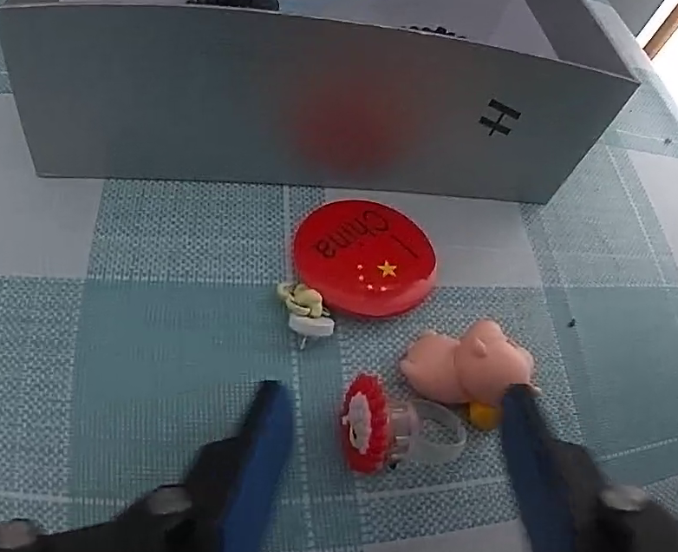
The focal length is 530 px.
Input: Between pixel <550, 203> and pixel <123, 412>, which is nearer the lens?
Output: pixel <123, 412>
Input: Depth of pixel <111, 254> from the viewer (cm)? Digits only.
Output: 14.1
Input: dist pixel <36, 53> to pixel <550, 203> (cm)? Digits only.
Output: 17.6
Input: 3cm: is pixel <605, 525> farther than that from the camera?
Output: Yes.
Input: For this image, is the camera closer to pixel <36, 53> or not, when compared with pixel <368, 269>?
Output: Yes.
